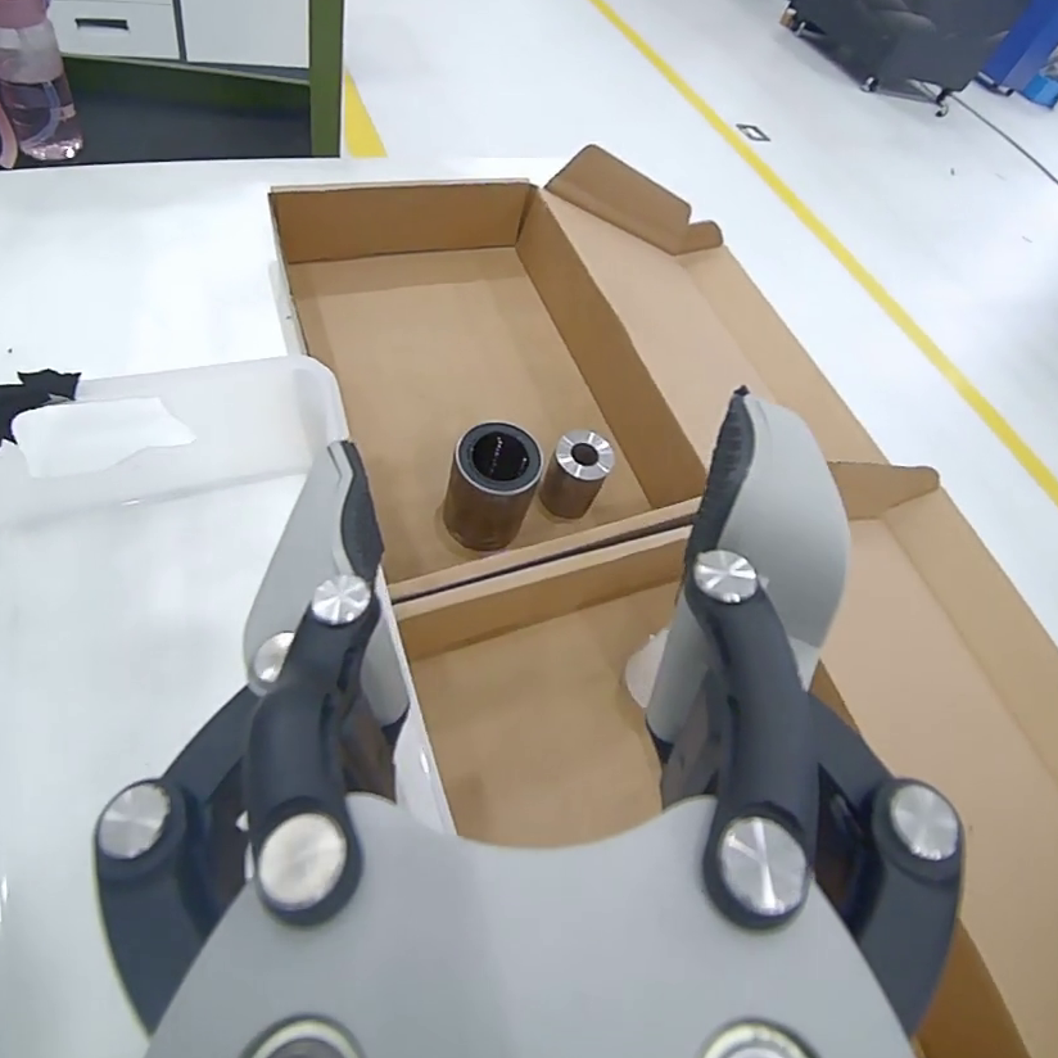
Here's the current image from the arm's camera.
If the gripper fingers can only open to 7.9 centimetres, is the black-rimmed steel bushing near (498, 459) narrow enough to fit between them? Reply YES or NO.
YES
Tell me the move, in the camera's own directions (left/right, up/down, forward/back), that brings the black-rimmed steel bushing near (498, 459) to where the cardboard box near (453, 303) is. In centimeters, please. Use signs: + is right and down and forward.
-5.1, -12.3, +13.6
